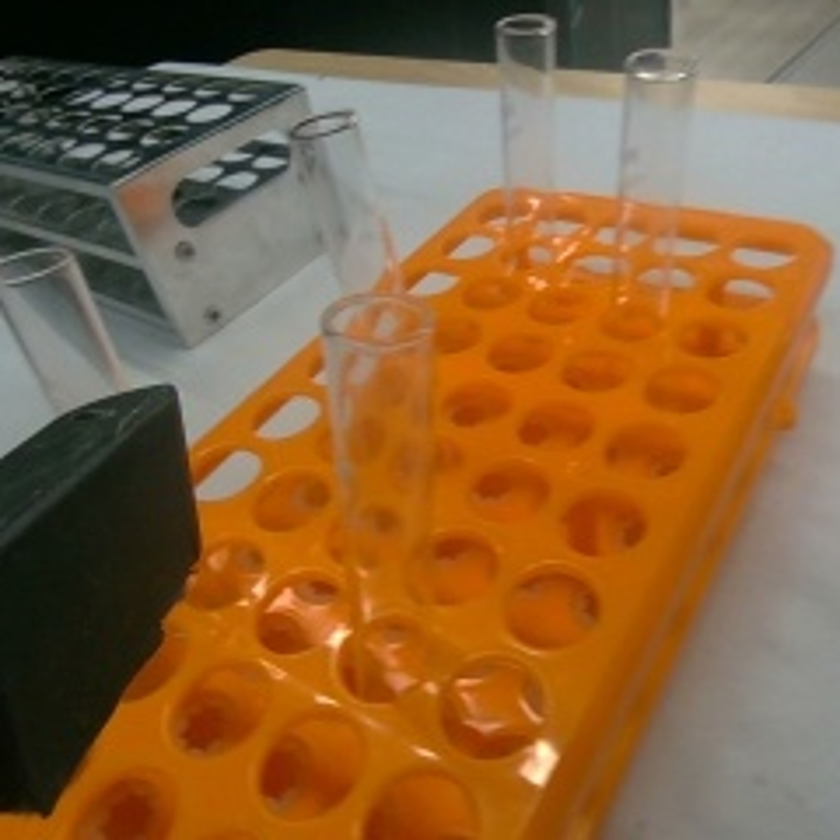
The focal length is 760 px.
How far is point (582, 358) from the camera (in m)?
0.199
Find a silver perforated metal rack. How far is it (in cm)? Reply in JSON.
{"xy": [113, 162], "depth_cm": 28.6}
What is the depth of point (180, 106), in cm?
32.5
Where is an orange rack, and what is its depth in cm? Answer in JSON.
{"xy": [614, 418], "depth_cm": 18.0}
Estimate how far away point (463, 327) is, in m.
0.218
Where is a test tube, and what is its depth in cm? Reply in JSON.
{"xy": [334, 173], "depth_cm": 16.3}
